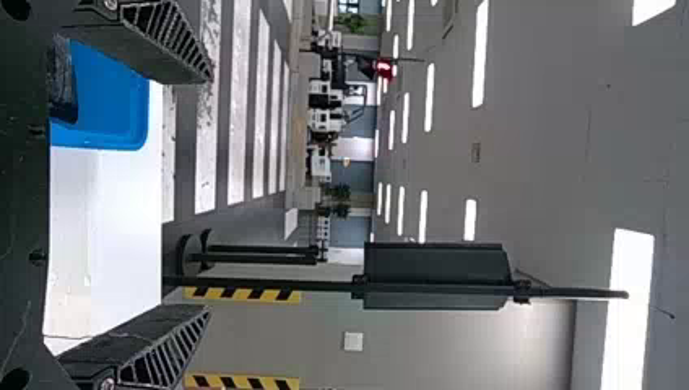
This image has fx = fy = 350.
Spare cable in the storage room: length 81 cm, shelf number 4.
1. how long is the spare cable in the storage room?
The spare cable is 81 cm long.
2. Taking 400 centimetres as the threshold, is the spot at (x=623, y=119) beyond it from the camera? (Y/N)
N
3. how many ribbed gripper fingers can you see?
Two
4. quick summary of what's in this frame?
A sideways view of a large indoor space with crosswalk-style floor stripes, a black pole holding a dark panel, and a blue tray on a white surface near two black gripper fingers.
5. Between the spot located at (x=62, y=80) and the spot at (x=514, y=108), what's closest to the camera? Answer in a sentence.
The spot located at (x=62, y=80) sits closer.
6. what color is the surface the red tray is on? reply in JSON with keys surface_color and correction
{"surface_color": "white", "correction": "the tray is blue, not red"}
